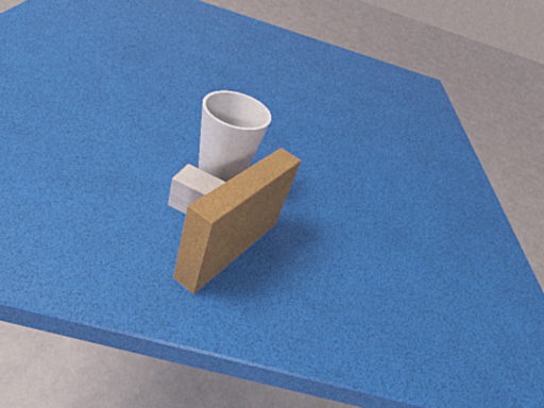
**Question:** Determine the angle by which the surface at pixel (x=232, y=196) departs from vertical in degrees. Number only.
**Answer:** 90

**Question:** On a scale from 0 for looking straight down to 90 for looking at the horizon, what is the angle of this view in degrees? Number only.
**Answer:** 50

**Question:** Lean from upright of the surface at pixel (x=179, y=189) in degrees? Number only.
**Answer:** 0

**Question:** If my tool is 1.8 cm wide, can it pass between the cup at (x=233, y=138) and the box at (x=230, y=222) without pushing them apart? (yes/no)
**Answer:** yes

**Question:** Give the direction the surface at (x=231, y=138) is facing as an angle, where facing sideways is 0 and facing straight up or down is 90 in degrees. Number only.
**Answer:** 6

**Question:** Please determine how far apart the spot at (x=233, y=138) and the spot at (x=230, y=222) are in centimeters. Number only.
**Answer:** 11.3

